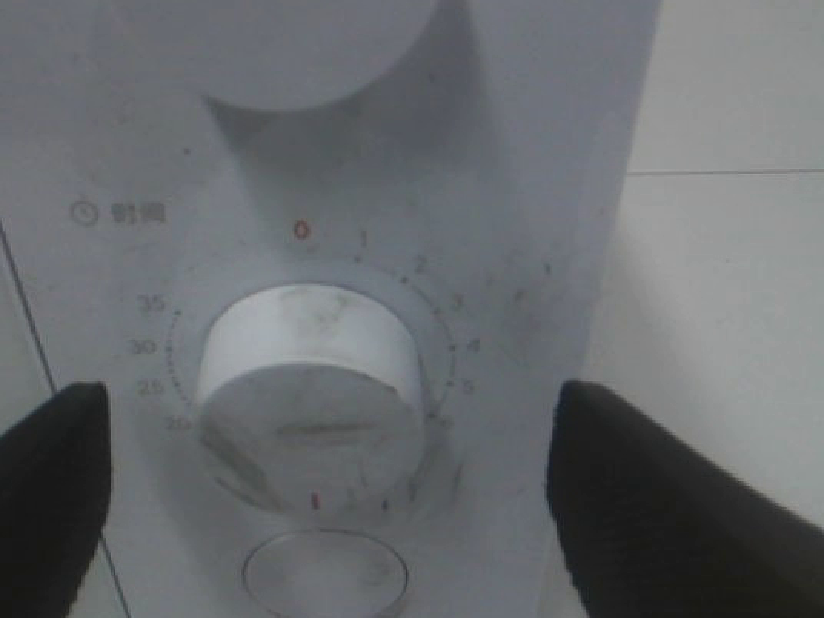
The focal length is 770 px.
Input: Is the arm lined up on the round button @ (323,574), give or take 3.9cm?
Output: No
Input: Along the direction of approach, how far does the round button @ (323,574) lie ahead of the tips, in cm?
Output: 3.0cm
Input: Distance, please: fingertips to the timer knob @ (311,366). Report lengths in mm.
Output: 15mm
